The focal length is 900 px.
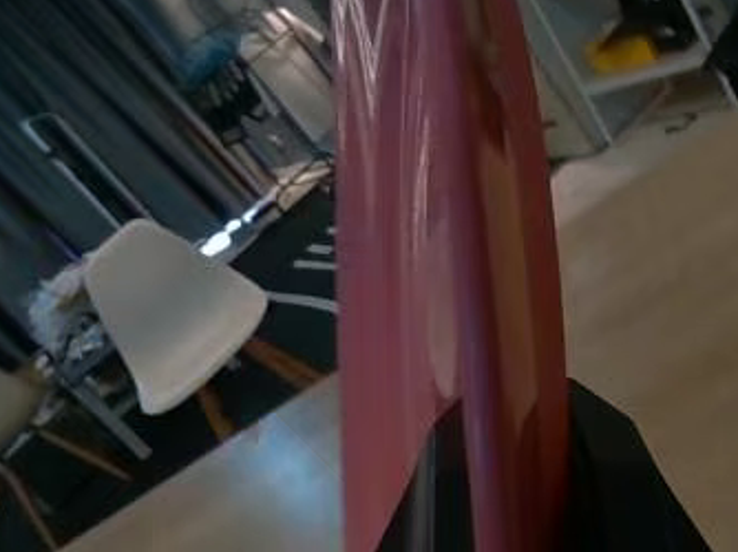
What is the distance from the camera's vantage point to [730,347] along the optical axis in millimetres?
389

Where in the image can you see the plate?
(440,221)

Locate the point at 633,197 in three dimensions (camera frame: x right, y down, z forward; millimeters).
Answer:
(170, -50, 566)

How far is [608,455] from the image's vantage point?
0.08 metres

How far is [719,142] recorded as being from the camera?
545mm

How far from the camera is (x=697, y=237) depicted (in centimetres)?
48.1

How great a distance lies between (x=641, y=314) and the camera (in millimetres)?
458

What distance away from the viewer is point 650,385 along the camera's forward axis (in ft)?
1.33

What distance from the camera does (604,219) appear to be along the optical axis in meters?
0.57

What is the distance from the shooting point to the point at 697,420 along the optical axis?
366 millimetres
